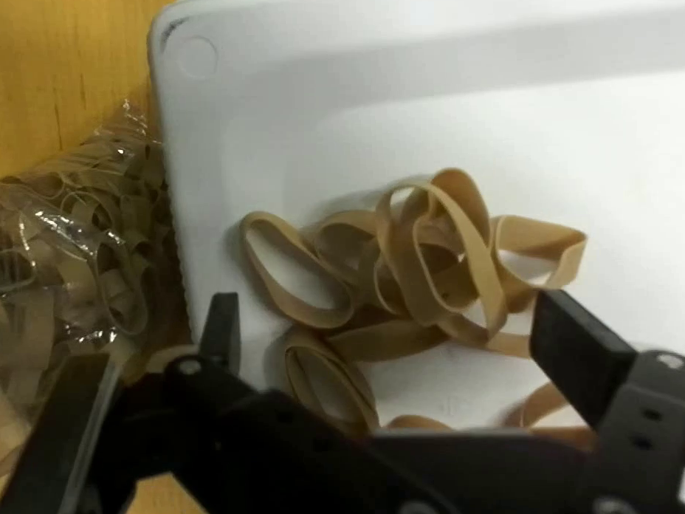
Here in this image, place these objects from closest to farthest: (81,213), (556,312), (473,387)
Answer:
(556,312) → (473,387) → (81,213)

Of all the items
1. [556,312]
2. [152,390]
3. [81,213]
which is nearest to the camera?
[152,390]

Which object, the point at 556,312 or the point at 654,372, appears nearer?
the point at 654,372

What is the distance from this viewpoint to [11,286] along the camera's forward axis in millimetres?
221

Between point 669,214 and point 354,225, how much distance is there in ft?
0.35

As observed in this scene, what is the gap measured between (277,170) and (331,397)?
9.3cm

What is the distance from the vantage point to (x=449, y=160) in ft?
0.63

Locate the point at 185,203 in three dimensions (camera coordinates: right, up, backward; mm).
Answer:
(-59, 20, -197)

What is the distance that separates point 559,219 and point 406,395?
3.53 inches

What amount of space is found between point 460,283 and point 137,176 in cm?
19.7

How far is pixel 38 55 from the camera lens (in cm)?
33.1

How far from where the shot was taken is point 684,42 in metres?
0.18

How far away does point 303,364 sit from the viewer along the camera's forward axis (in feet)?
0.70

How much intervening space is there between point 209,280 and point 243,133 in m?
0.06

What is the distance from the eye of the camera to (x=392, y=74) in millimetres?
184

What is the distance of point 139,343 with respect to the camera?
0.27 m

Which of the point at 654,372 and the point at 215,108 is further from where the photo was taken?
the point at 215,108

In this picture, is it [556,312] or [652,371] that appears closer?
[652,371]

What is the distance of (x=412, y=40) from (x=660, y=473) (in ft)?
0.47

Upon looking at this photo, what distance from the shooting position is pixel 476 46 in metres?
0.18

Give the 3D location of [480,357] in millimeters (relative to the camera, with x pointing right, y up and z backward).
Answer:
(54, -39, -219)

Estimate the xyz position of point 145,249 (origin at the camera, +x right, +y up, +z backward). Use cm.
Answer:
(-10.4, 0.4, -27.7)

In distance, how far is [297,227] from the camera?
202 millimetres
